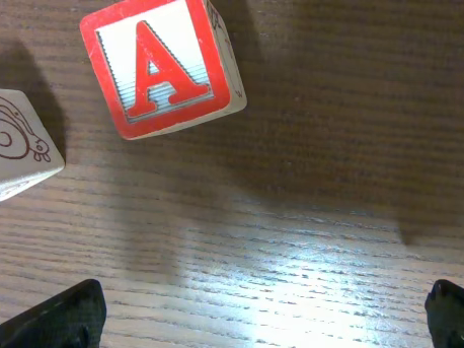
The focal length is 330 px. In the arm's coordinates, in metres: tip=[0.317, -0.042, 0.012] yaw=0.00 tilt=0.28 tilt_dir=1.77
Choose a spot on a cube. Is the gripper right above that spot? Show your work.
Cube: pixel (162, 66)
Where the gripper would land: (263, 265)
Gap right in the image ≈ -0.023 m
Gap up in the image ≈ 0.063 m
Image right, in the arm's axes = (cos(yaw), sin(yaw)) = (cos(0.00), sin(0.00)) = (1.000, 0.000)
Image up, in the arm's axes = (-sin(yaw), cos(yaw)) = (0.000, 1.000)
Move = gap right × image right + gap up × image up = -0.023 × (1.000, 0.000) + 0.063 × (0.000, 1.000) = (-0.023, 0.063) m
New position = tip + move = (0.317, -0.042) + (-0.023, 0.063) = (0.294, 0.021) m
Length of the move = √((-0.023)² + 0.063²) = 0.067 m
Lined up (within 0.02 m)? 0.067 ≥ 0.02, so no
